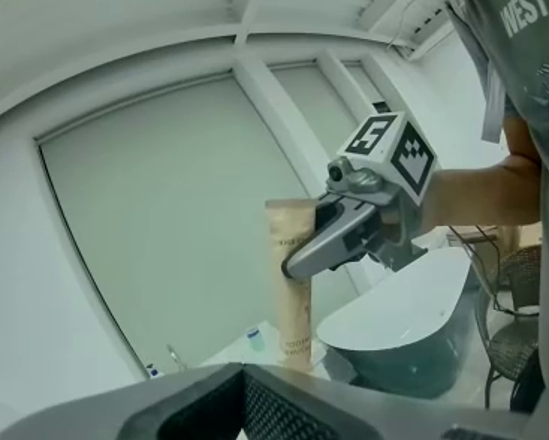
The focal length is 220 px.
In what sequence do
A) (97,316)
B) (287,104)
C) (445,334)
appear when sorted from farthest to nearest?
(287,104), (97,316), (445,334)

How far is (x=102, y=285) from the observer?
0.986 metres

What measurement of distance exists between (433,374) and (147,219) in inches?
66.39

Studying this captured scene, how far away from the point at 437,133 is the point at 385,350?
2816 millimetres

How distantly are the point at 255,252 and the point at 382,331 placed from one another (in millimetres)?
892

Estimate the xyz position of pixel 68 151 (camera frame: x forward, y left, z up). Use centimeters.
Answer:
(108.0, 126.7, 49.1)

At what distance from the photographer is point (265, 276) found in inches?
54.50

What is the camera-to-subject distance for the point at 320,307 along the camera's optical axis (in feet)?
4.838

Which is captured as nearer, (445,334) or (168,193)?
(445,334)

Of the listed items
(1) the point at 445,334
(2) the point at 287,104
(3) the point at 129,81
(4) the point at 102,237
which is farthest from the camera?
(2) the point at 287,104

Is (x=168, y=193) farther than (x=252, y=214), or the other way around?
(x=252, y=214)

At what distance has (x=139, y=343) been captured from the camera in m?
0.980

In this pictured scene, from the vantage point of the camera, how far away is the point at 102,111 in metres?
1.209

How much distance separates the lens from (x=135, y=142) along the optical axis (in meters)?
1.272

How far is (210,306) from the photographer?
119.9 centimetres

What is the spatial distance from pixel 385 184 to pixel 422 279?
4.635 ft

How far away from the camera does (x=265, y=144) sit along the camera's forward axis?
1650mm

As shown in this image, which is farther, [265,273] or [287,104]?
[287,104]

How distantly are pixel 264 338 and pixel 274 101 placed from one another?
1.556 m

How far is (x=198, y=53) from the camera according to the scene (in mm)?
1427

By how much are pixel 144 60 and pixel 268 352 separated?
6.303 feet

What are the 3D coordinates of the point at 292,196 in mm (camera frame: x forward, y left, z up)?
(1621, -127, 165)

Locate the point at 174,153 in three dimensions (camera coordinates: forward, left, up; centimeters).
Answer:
(135.8, 62.7, 44.5)
